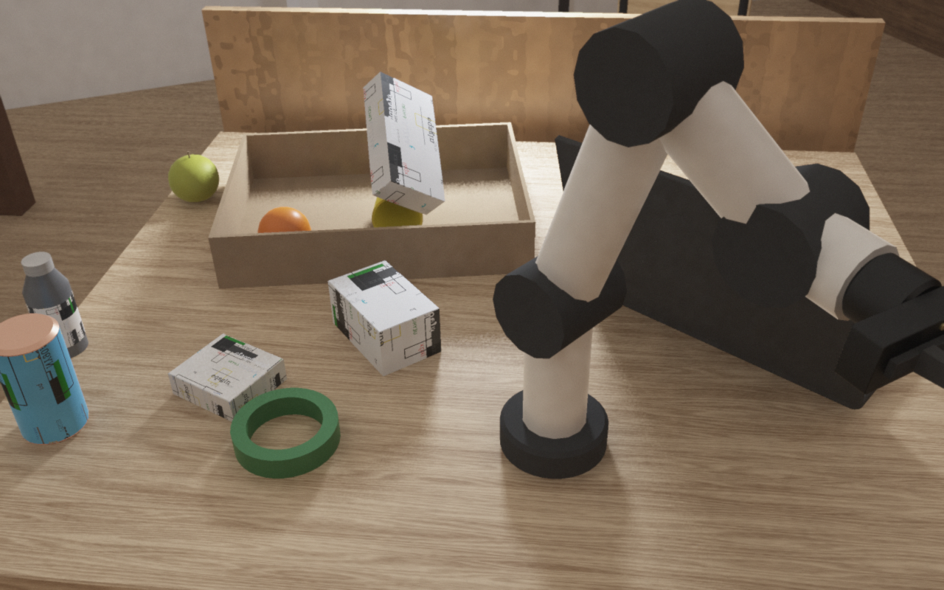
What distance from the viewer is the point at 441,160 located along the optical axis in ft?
4.533

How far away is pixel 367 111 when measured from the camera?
1.193 m

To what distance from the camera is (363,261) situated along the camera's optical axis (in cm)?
112.9

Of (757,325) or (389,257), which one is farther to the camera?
(389,257)

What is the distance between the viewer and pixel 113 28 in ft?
12.891

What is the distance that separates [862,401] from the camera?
36.38 inches

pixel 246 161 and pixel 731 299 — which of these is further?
pixel 246 161

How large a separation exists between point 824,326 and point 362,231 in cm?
54.0

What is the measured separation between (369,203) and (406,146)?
0.555ft

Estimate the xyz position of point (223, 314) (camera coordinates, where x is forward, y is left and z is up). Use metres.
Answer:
(1.092, 0.301, -0.024)

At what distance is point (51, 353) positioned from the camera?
0.864m

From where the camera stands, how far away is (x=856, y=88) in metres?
1.412

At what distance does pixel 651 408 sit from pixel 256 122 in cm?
93.5

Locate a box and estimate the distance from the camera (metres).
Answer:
(227, 376), 0.949 metres

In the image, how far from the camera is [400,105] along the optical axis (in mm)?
1191

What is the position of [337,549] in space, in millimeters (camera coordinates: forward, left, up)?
(796, 119, -225)

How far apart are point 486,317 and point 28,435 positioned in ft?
1.661

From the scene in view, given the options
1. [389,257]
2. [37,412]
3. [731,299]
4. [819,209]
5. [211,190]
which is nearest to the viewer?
[819,209]
